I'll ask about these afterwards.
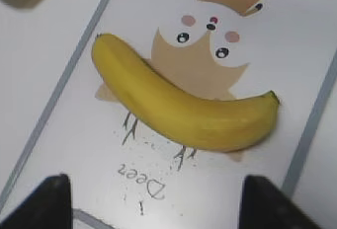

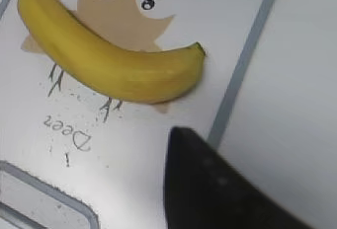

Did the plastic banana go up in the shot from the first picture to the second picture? Yes
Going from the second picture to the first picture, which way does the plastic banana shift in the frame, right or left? Right
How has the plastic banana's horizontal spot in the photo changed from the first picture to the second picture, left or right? Left
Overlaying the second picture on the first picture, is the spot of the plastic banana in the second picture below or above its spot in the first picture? Above
